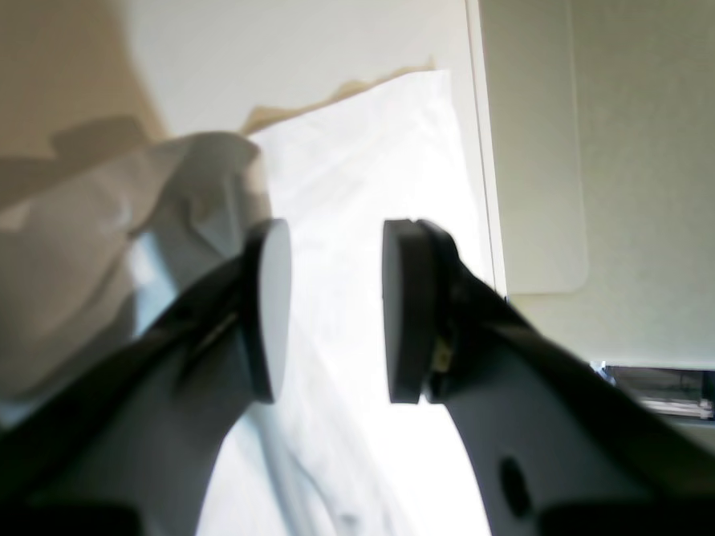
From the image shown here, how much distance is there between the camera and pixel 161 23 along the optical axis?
146 millimetres

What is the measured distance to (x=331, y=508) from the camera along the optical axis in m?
0.196

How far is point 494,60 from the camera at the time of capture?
486mm

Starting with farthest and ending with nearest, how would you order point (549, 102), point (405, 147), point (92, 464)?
point (549, 102), point (405, 147), point (92, 464)

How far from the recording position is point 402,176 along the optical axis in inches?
11.86

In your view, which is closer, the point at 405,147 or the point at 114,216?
the point at 114,216

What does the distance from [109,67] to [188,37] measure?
0.038 metres

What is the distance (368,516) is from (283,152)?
0.603 feet

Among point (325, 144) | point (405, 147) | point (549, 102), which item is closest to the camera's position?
point (325, 144)

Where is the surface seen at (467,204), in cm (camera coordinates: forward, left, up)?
(42.3, -10.5, 6.1)

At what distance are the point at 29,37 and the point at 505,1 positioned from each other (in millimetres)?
487

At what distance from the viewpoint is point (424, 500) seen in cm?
27.9

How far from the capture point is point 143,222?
0.132 meters

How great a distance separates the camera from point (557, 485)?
63 millimetres

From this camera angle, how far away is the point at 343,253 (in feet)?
0.751

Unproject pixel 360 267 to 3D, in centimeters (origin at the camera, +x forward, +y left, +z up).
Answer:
(24.2, -0.2, 0.0)

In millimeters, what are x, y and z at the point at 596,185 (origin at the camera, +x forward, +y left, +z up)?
(472, -256, 88)

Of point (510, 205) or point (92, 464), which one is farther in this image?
point (510, 205)

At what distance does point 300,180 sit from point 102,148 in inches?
3.63

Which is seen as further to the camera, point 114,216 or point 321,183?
point 321,183

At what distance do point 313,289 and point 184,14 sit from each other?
12.0 cm

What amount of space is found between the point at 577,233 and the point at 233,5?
0.439 metres

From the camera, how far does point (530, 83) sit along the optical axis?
476 mm
